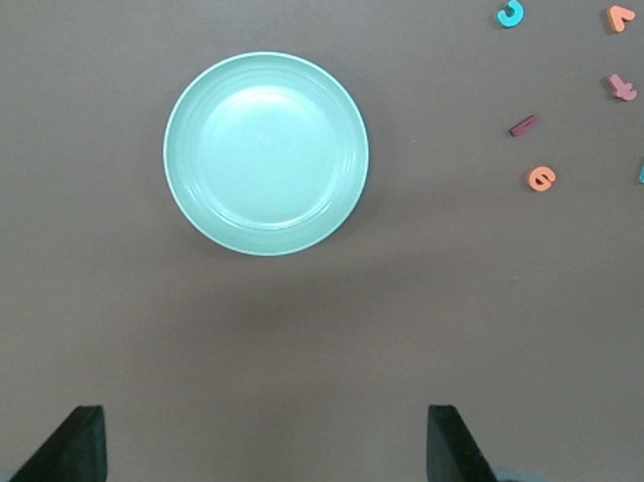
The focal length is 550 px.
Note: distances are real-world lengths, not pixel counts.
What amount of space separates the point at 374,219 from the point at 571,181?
209 mm

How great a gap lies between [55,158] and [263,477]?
421 millimetres

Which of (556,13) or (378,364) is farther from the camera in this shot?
(378,364)

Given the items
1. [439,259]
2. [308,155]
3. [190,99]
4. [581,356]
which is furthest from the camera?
[581,356]

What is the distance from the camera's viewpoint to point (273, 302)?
0.585 m

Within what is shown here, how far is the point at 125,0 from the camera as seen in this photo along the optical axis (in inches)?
19.66

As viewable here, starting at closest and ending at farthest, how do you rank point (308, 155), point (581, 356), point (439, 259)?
point (308, 155)
point (439, 259)
point (581, 356)

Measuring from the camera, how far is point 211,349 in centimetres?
59.4

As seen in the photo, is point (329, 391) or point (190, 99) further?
point (329, 391)

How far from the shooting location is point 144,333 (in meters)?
0.585

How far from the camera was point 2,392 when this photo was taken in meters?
0.593

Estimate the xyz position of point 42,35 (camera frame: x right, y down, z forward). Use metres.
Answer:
(-0.269, -0.197, 0.502)

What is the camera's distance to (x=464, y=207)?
0.571 meters

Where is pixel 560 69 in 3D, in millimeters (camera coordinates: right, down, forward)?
(238, -171, 541)

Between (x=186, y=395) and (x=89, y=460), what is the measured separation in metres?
0.488

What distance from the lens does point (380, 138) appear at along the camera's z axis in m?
0.548

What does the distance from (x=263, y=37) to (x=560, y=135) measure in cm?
31.6

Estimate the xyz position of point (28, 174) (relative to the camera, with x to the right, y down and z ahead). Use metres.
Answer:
(-0.296, -0.067, 0.535)

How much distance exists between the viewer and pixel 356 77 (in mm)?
531

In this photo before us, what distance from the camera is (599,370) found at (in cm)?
62.9

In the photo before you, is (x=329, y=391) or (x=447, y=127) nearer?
(x=447, y=127)

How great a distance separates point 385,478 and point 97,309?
0.379 m

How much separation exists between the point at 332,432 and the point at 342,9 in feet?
1.490
